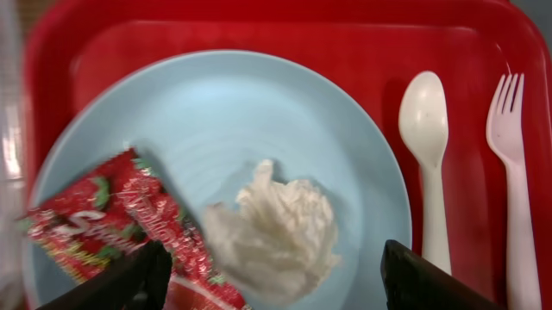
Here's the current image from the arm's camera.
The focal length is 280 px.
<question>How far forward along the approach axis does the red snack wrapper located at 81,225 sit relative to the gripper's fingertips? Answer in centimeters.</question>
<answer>About 2.8 centimeters, forward only.</answer>
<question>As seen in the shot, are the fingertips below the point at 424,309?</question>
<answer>Nope.</answer>
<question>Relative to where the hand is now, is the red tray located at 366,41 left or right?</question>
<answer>Right!</answer>
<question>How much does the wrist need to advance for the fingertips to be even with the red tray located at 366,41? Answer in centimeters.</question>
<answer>Roughly 11.9 centimeters ahead of the tips.</answer>
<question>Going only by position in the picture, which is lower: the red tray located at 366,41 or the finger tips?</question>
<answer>In the picture, the finger tips appear lower than the red tray located at 366,41.</answer>
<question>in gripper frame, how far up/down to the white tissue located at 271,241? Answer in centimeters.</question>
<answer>For the arm to point straight at the white tissue located at 271,241, its up/down shift in the tool frame is 3.8 centimeters down.</answer>
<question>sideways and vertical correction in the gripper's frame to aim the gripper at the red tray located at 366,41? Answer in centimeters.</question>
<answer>The alignment correction needed for the red tray located at 366,41 in gripper coordinates is 5.7 centimeters to the right and 6.0 centimeters up.</answer>
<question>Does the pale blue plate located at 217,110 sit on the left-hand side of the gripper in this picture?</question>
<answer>yep</answer>
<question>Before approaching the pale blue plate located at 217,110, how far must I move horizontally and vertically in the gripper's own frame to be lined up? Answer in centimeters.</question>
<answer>The in-plane displacement from the gripper axis to the pale blue plate located at 217,110 amounts to 3.2 centimeters to the left and 2.7 centimeters up.</answer>
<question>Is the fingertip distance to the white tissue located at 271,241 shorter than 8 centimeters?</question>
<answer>yep</answer>
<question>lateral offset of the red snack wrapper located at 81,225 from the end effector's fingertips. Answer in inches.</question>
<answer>Roughly 3.5 inches to the left for the red snack wrapper located at 81,225.</answer>
